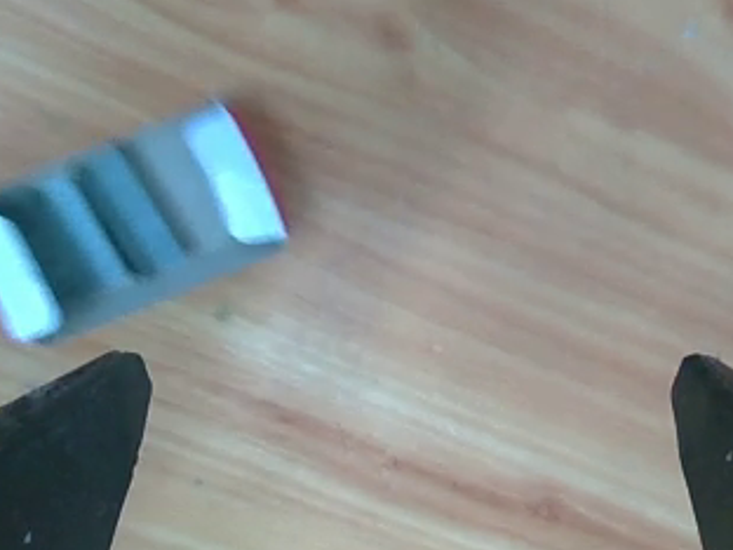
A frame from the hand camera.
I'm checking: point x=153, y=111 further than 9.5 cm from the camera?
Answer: Yes
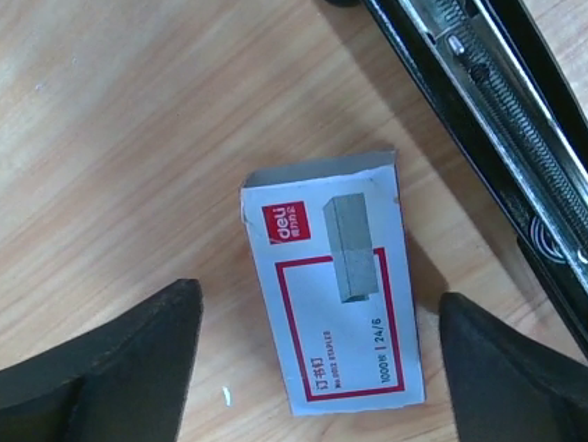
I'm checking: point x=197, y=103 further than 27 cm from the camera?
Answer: No
